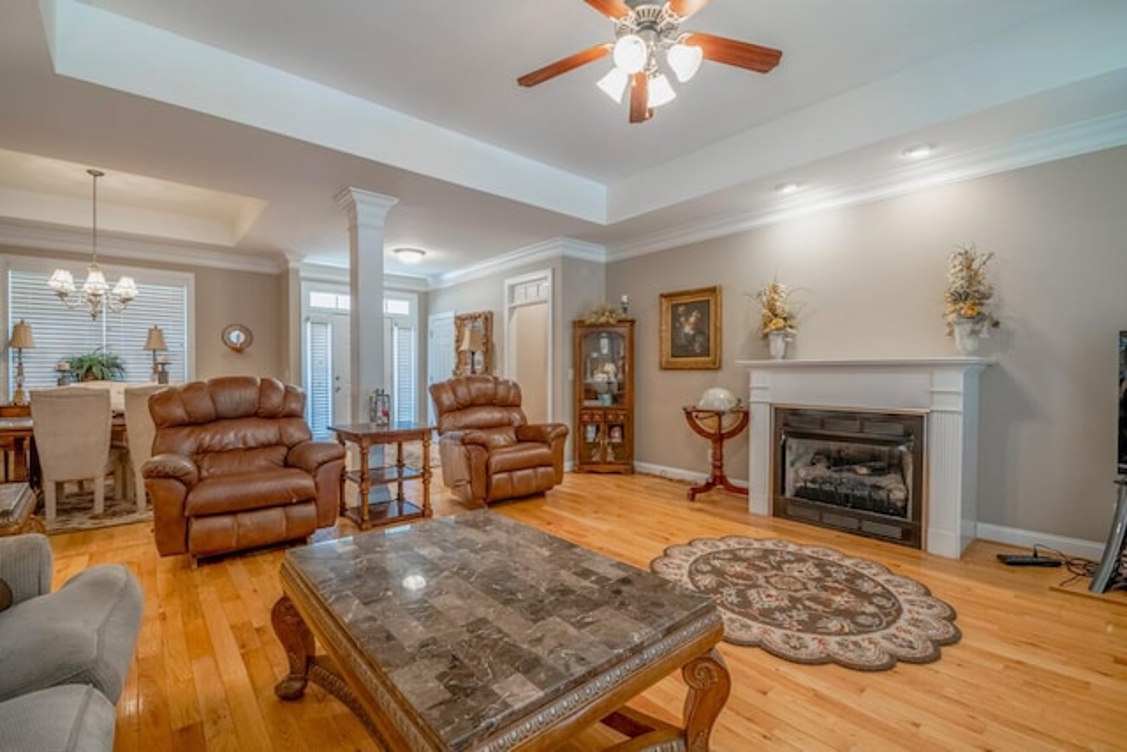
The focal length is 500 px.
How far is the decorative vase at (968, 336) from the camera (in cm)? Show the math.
Edges: (966, 320), (966, 355)
Real span ≈ 24.1 cm
Apparent span = 355 - 320 = 35 px
Depth = focal length × real span / apparent span = 500 × 24.1 / 35 = 344.3 cm
